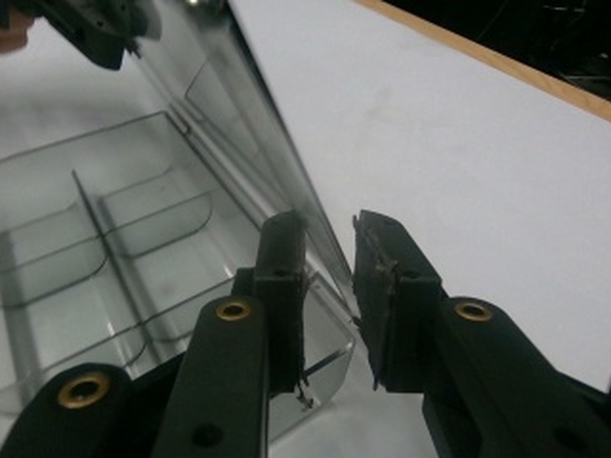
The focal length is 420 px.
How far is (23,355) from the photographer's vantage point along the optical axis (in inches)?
7.06

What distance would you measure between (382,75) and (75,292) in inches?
12.29

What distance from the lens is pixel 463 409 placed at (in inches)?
2.44

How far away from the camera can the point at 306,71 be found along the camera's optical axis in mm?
385

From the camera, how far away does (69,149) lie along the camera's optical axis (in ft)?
0.722

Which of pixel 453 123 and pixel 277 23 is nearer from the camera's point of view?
pixel 453 123

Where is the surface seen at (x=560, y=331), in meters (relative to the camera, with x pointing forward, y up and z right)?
(0.204, -0.049, 0.123)

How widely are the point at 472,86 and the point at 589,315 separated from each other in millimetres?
237

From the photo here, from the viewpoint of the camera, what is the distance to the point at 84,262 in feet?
0.705

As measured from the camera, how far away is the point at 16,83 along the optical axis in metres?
0.353

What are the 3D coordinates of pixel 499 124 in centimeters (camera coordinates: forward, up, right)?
(33.2, 8.2, 15.2)

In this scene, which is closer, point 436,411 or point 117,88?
point 436,411

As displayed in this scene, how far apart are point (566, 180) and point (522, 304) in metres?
0.121

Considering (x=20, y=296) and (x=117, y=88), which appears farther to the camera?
(x=117, y=88)

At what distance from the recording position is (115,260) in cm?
21.8

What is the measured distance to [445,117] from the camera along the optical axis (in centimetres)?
33.7

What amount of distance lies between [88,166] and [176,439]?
272 mm

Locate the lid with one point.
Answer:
(256, 163)
